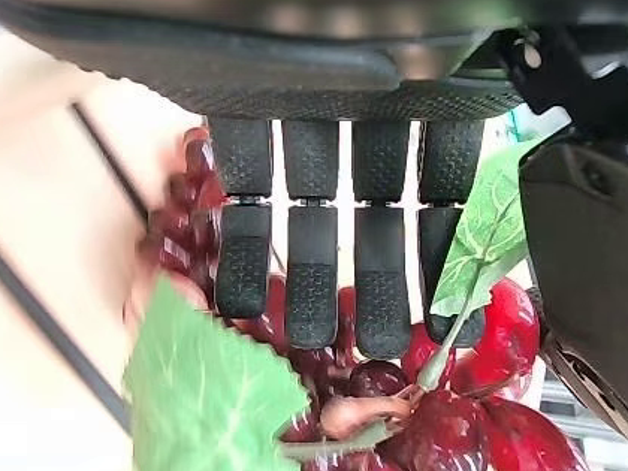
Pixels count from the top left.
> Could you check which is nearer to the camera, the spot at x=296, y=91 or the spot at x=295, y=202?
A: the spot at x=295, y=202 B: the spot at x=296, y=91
B
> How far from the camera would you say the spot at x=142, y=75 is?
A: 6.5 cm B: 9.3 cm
A
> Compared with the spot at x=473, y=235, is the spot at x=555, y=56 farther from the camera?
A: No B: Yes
A
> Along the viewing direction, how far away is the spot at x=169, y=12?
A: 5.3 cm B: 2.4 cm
A
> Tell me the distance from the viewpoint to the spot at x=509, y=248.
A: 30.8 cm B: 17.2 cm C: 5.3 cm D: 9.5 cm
D
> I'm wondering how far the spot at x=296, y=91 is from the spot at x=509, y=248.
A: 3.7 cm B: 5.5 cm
B
